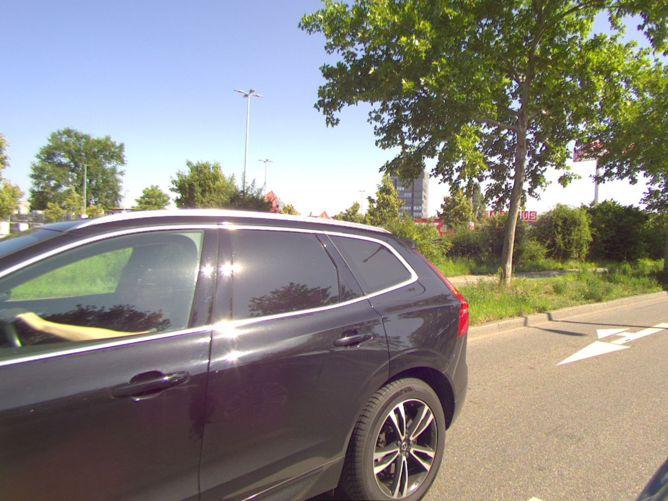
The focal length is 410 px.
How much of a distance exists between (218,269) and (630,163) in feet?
83.4

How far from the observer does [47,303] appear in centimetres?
279

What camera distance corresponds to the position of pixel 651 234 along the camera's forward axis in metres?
37.5

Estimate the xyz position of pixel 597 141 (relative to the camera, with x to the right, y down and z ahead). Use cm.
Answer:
(1349, -539, 2050)

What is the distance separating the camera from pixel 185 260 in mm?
2092

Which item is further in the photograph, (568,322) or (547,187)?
(547,187)

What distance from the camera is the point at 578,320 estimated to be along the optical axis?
8276mm

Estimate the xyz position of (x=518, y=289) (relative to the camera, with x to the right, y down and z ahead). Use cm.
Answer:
(492, 99, 1080)

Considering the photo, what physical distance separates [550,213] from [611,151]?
819 centimetres

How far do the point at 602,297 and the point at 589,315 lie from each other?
2.03m

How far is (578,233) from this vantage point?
26.8 m

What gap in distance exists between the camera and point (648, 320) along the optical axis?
8.28 metres

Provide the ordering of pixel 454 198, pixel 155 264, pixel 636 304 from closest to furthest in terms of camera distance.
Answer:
1. pixel 155 264
2. pixel 636 304
3. pixel 454 198

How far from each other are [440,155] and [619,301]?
6697mm

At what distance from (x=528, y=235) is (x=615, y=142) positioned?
7.83 m

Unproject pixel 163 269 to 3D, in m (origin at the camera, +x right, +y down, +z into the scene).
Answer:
(-1.03, 0.11, 2.58)

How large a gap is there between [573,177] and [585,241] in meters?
17.0

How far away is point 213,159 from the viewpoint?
34603mm

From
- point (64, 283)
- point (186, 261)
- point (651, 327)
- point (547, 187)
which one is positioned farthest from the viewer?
point (547, 187)

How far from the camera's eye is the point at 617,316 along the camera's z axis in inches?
351

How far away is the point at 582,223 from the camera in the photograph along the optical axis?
27156mm

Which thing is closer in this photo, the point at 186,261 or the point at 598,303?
the point at 186,261

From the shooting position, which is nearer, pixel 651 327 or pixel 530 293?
pixel 651 327
